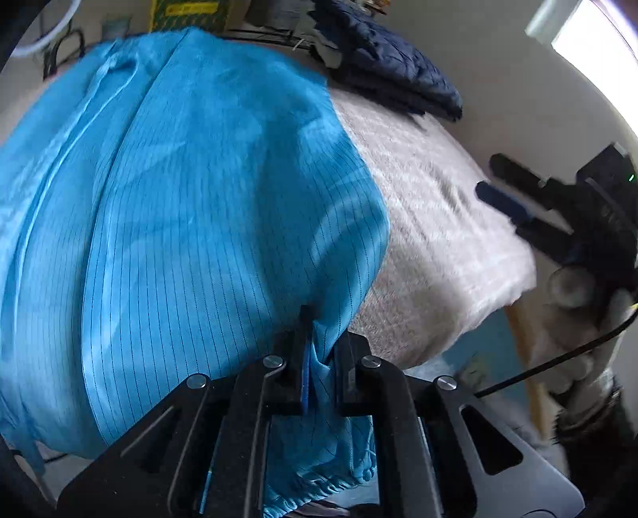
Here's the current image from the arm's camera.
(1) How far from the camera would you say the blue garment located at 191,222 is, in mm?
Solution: 133 mm
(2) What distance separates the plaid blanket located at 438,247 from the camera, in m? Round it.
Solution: 0.21 m
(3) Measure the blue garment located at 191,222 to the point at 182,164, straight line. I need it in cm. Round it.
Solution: 6 cm
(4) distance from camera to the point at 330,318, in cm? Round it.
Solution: 11 cm
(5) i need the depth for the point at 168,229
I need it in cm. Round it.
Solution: 12 cm
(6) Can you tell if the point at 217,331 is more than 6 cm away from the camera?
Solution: Yes
